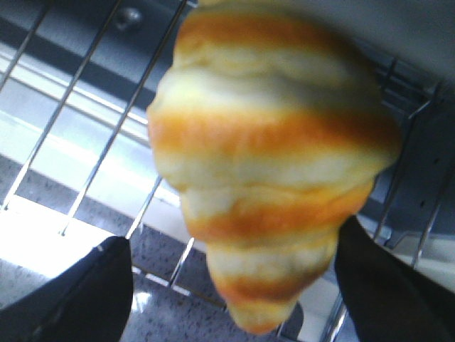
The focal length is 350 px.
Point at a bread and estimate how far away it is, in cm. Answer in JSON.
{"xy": [274, 135], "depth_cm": 9.1}
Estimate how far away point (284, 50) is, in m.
0.095
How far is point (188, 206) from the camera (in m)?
0.114
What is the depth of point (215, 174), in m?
0.100
